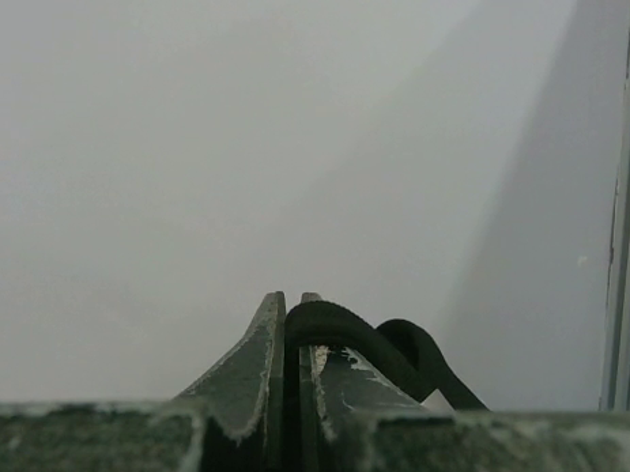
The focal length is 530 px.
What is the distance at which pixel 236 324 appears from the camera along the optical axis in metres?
0.426

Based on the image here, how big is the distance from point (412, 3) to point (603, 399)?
0.576 metres

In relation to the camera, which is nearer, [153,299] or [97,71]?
[97,71]

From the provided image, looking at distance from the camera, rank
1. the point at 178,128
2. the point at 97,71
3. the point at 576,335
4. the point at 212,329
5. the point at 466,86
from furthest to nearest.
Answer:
1. the point at 576,335
2. the point at 466,86
3. the point at 212,329
4. the point at 178,128
5. the point at 97,71

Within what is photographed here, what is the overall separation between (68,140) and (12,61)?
0.188 ft

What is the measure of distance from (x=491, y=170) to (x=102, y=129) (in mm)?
373

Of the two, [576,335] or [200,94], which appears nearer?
[200,94]

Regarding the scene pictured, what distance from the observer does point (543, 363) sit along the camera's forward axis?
0.637m

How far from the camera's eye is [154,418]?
35 millimetres

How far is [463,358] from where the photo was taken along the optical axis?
56.1cm

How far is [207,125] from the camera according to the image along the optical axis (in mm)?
391

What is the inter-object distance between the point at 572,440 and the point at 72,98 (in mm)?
374

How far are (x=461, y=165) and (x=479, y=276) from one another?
4.74 inches

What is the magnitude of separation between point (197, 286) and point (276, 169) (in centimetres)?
11.1

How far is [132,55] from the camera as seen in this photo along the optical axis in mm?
360

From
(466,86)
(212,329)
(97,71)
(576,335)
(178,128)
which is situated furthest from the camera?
(576,335)

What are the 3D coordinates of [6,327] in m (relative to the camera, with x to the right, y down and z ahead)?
(-0.208, 0.061, 0.349)

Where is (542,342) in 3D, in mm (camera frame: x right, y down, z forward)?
(267, 125, 629)

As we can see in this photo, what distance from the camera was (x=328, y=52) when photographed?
43.1 centimetres

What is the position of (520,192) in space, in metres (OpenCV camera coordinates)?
(0.218, -0.046, 0.568)

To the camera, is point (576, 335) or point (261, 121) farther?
point (576, 335)

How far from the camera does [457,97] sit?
0.505m

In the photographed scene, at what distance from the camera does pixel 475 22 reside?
1.649ft
